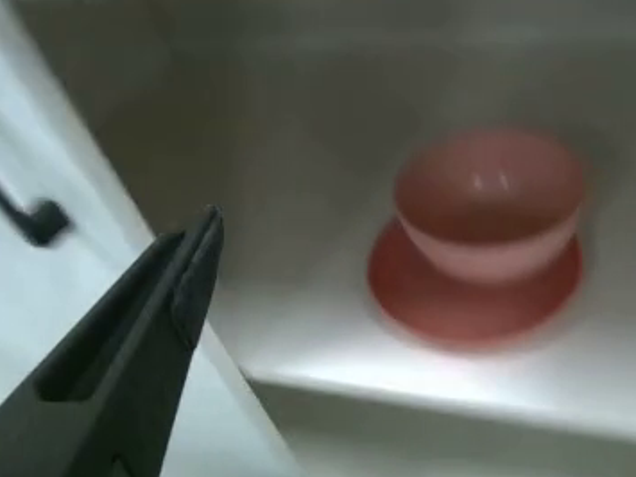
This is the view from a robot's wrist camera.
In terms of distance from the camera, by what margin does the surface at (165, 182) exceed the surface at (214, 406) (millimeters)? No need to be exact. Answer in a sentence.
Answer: Depth difference is 168 millimetres.
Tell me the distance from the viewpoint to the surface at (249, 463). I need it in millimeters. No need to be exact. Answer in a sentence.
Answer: The camera is 544 millimetres from the surface at (249, 463).
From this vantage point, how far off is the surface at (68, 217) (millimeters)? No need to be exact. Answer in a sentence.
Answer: It's roughly 333 millimetres from the lens.
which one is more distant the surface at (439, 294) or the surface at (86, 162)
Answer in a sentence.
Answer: It's the surface at (439, 294).
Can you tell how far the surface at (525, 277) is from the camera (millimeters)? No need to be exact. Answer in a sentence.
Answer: That's 393 millimetres.
